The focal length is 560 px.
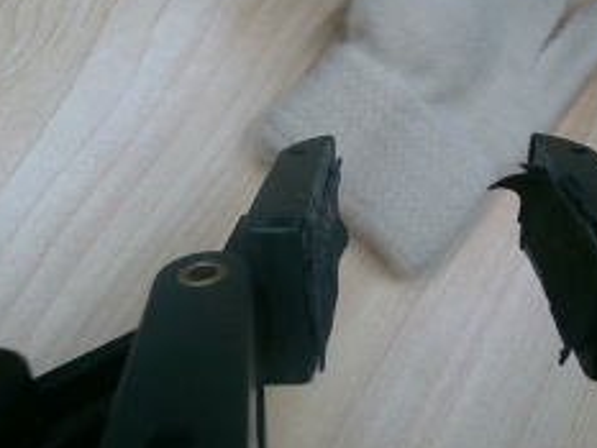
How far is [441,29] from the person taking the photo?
187 millimetres

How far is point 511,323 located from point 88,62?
0.17 meters

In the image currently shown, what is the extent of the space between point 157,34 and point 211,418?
17.8cm

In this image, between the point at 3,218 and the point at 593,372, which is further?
the point at 3,218

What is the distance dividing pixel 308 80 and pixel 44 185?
0.09 metres

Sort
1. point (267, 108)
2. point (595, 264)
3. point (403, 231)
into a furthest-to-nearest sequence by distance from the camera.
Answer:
point (267, 108), point (403, 231), point (595, 264)

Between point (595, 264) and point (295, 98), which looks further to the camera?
point (295, 98)

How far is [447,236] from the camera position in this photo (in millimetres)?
185

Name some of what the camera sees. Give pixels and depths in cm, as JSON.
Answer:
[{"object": "table", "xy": [44, 39], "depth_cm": 20.1}]

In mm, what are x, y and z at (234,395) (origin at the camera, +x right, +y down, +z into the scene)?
(-6, 17, 59)

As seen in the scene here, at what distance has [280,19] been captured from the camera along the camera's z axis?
21.3cm

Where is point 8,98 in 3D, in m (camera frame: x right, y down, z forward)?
(-0.091, -0.041, 0.194)

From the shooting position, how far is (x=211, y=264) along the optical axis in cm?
8.0

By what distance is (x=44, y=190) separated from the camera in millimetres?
187

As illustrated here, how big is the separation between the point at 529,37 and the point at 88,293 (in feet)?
0.61

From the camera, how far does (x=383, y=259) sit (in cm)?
19.2

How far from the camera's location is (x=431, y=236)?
0.597 ft

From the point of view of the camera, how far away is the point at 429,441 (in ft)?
0.58
